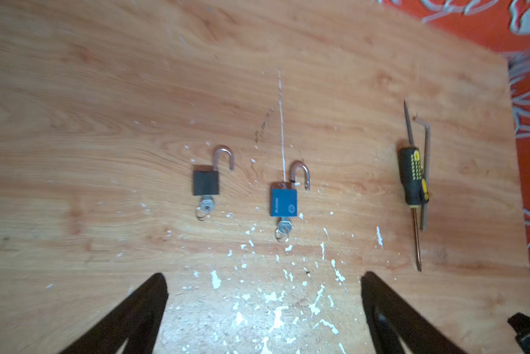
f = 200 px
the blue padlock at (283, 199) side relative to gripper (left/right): right
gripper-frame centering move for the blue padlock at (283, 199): right by 3.2 cm; down by 6.9 cm
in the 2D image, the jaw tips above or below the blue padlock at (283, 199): below
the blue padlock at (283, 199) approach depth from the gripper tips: 16.4 cm
